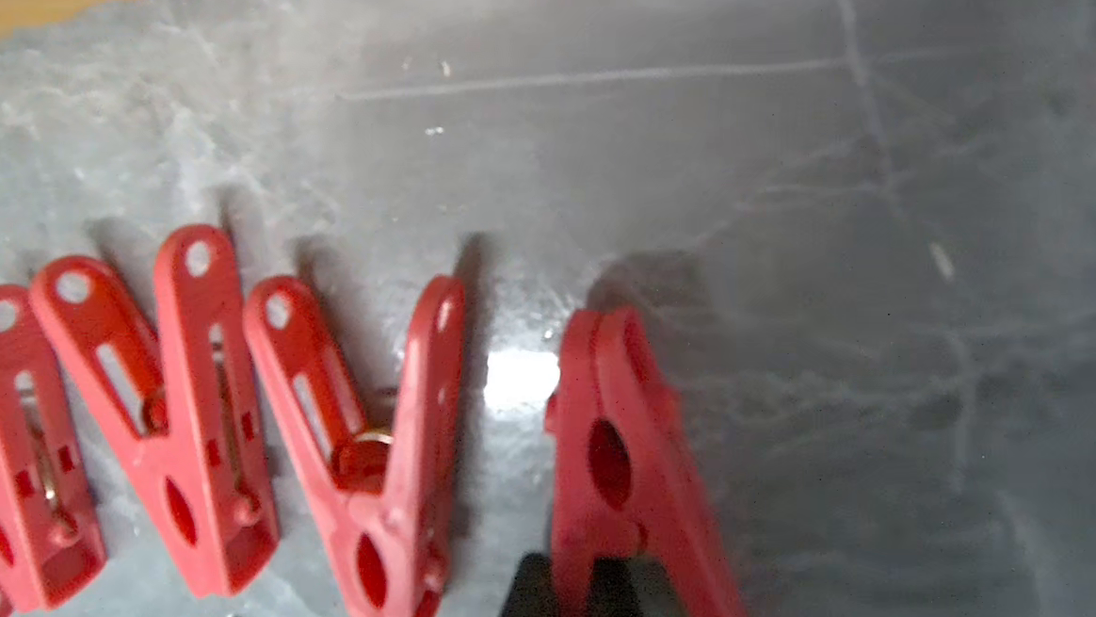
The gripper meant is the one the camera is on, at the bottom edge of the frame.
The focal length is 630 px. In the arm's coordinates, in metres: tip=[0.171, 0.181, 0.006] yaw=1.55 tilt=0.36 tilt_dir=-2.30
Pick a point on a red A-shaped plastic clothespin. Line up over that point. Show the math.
Red A-shaped plastic clothespin: at (170, 398)
Going straight down, the gripper lands at: (550, 588)
Gap right in the picture ≈ -0.054 m
Gap up in the picture ≈ 0.027 m
Picture right, in the arm's axes = (cos(yaw), sin(yaw)) = (cos(1.55), sin(1.55)) = (0.021, 1.000)
Picture up, in the arm's axes = (-sin(yaw), cos(yaw)) = (-1.000, 0.021)
Move = gap right * picture right + gap up * picture up = -0.054 * (0.021, 1.000) + 0.027 * (-1.000, 0.021) = (-0.028, -0.053) m
New position = tip + move = (0.171, 0.181) + (-0.028, -0.053) = (0.143, 0.128) m
Distance to move = sqrt((-0.028)^2 + (-0.053)^2) = 0.060 m
Lined up before the move (within 0.02 m)? 0.060 >= 0.02, so no
